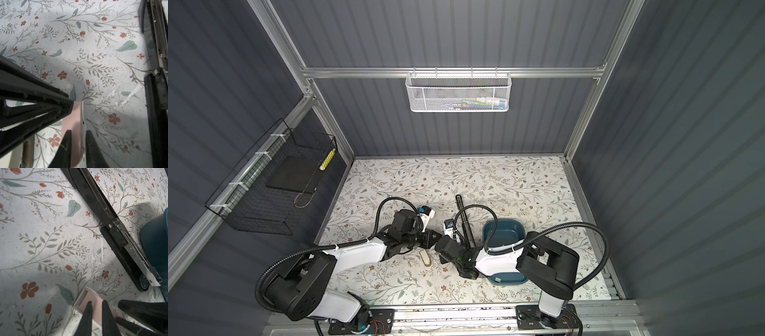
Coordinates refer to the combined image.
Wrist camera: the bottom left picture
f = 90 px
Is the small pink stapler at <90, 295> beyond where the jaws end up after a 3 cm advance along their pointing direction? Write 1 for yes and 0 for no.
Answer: 0
